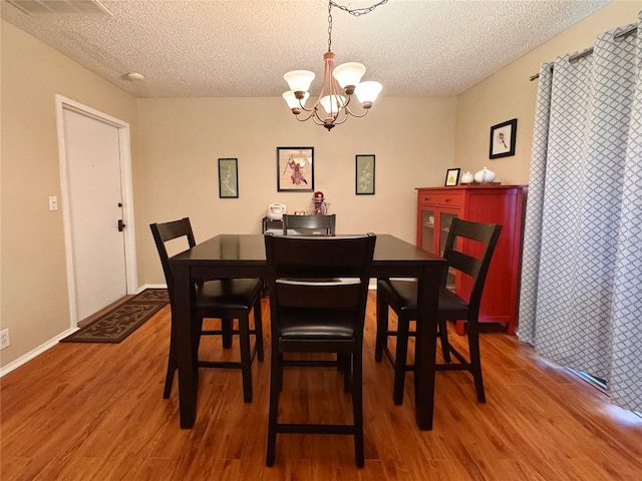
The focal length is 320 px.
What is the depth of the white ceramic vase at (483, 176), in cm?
279.7
